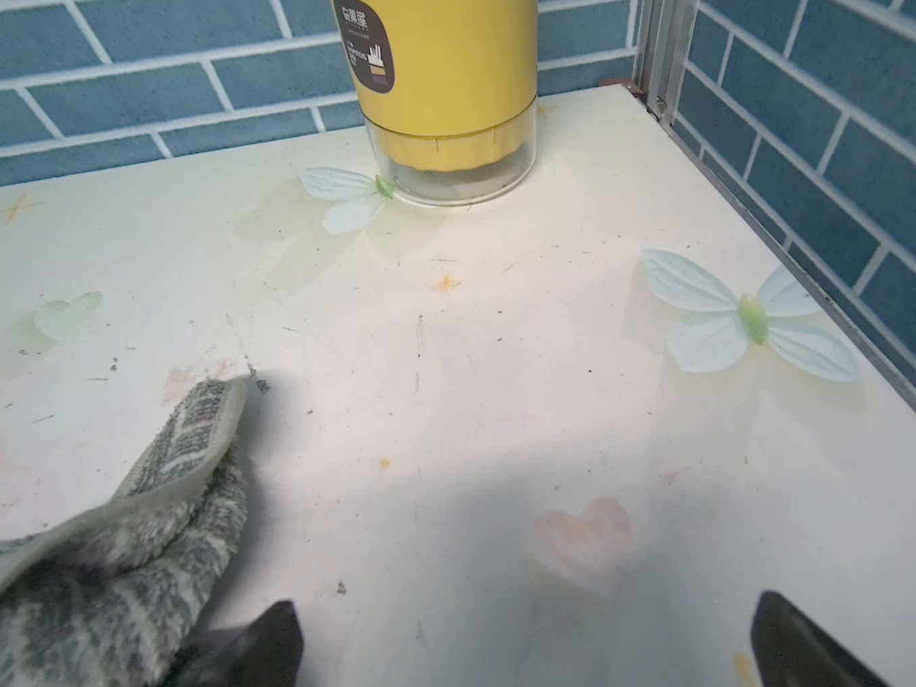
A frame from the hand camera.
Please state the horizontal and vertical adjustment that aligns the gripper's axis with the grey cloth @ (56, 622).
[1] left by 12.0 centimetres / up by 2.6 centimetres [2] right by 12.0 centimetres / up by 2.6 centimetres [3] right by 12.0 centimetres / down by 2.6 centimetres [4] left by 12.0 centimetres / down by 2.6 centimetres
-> [4]
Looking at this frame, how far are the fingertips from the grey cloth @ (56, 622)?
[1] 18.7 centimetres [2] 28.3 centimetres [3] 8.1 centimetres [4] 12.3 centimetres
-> [4]
